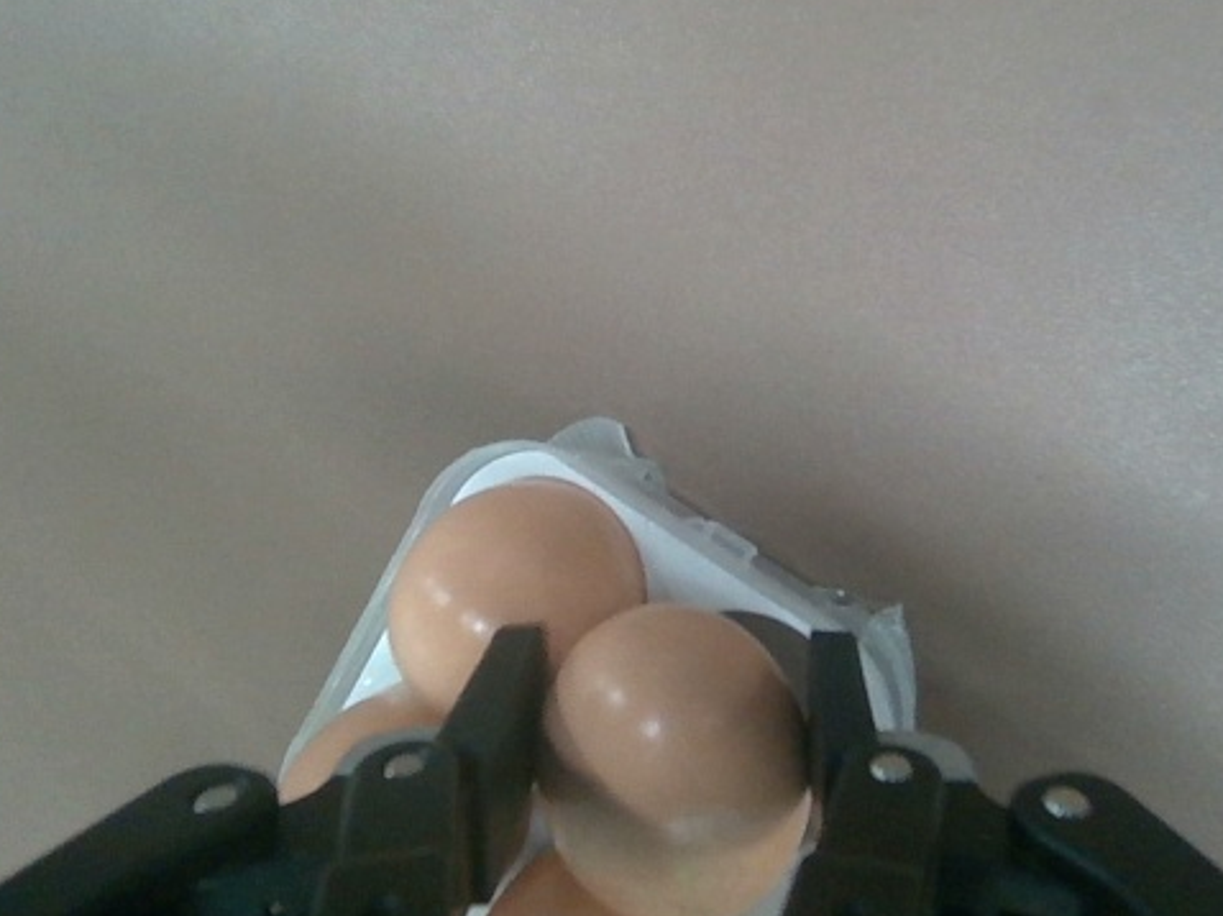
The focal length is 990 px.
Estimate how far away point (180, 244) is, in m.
0.264
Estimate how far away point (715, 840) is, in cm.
13.1
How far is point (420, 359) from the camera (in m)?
0.237
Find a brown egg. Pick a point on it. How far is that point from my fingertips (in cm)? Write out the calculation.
Where the fingertips would meet: pixel (680, 697), depth ~ 16.4 cm
Brown egg: pixel (525, 551), depth ~ 16.1 cm
Ahead = object depth - fingertip depth = 16.1 - 16.4 = -0.3 cm
Right of the fingertips ~ -2.5 cm
Down from the fingertips ~ -2.5 cm
Distance = sqrt(ahead**2 + right**2 + down**2) = sqrt((-0.3)**2 + (-2.5)**2 + (-2.5)**2) = 3.5 cm
